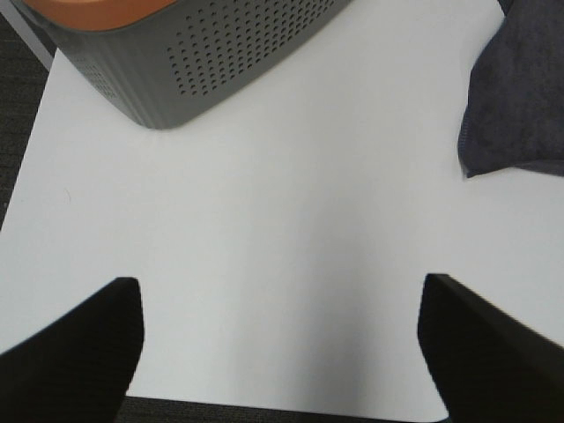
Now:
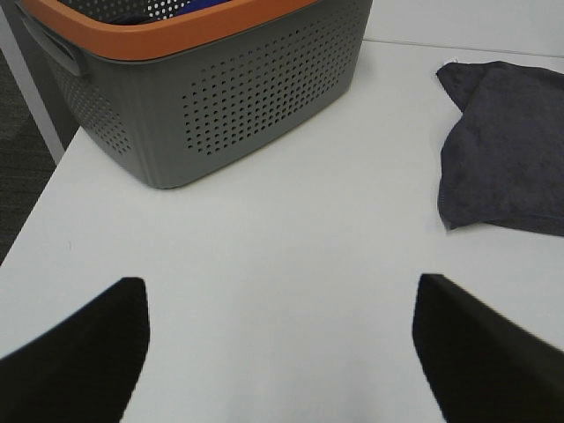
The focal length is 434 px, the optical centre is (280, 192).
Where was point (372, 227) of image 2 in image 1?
[383, 174]
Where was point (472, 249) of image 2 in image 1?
[487, 199]
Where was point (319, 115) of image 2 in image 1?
[333, 20]
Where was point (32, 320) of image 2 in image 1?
[45, 280]
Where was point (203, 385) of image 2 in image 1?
[212, 343]
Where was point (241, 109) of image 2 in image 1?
[239, 44]
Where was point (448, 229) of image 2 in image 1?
[466, 176]
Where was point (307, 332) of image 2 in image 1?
[310, 291]
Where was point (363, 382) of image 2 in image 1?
[361, 341]
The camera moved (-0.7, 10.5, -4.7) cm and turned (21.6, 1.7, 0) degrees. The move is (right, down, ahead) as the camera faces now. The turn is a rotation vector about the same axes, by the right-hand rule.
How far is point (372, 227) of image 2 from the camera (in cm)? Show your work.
In image 1: (383, 174)
Lens distortion: small
Corrected for the turn = (383, 174) rotated by (-21.6, -1.7, 0) degrees = (375, 343)
Shift in y = 343 - 227 = 116 px
Pixels from centre = 343 - 192 = 151 px
Depth = (focal length × move down - pixels from centre × move ahead) / shift = (434 × 10.5 - 151 × (-4.7)) / 116 = (4557 - (-709.7)) / 116 = 5266.7 / 116 = 45.4 cm
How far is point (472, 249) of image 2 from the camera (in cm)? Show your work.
In image 1: (487, 199)
Lens distortion: small
Corrected for the turn = (487, 199) rotated by (-21.6, -1.7, 0) degrees = (487, 371)
Shift in y = 371 - 249 = 122 px
Pixels from centre = 371 - 192 = 179 px
Depth = (focal length × move down - pixels from centre × move ahead) / shift = (434 × 10.5 - 179 × (-4.7)) / 122 = (4557 - (-841.3)) / 122 = 5398.3 / 122 = 44.2 cm
